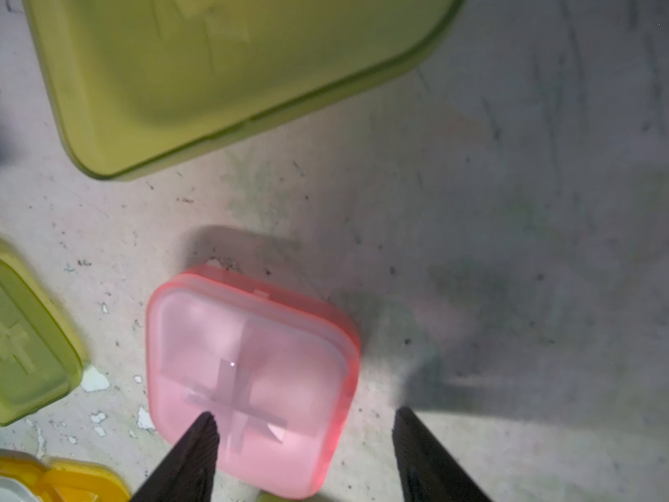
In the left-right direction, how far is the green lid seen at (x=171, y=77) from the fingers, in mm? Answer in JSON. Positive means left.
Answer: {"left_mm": 37}
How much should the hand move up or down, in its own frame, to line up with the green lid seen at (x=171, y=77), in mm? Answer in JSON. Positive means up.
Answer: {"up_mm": 95}
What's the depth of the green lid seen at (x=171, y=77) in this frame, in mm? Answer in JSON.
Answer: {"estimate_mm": 81}
